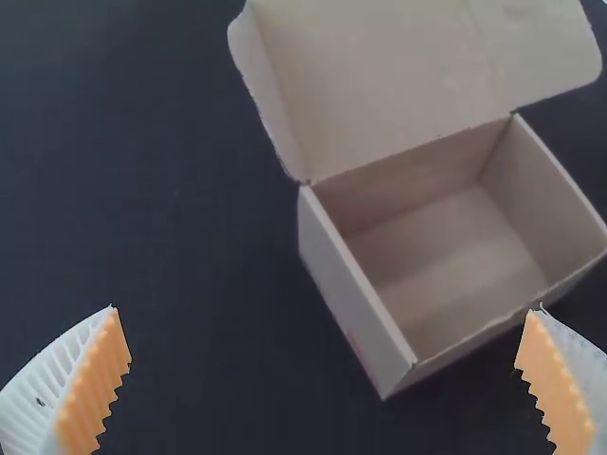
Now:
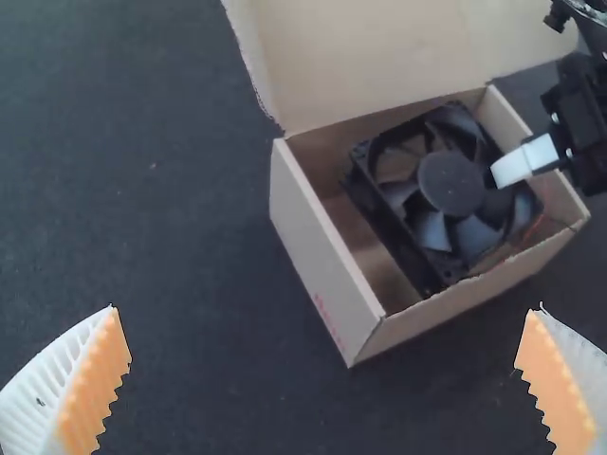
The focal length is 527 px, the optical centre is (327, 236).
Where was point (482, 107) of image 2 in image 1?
[507, 137]
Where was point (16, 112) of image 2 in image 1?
[36, 151]
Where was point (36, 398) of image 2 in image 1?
on the gripper
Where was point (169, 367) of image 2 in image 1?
[205, 409]
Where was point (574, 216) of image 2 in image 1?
[600, 246]
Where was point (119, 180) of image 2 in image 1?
[147, 222]
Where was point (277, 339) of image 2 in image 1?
[311, 379]
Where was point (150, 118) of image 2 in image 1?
[174, 156]
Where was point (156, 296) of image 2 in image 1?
[189, 340]
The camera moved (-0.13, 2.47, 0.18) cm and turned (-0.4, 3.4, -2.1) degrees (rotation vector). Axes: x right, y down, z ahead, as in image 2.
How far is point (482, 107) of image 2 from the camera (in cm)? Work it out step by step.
Match in image 1: (507, 137)
Lens distortion: too large to triangulate
Depth by eye ≈ 38.0 cm
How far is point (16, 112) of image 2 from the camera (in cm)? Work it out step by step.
Match in image 1: (36, 151)
Lens distortion: too large to triangulate
Depth by eye ≈ 40.5 cm
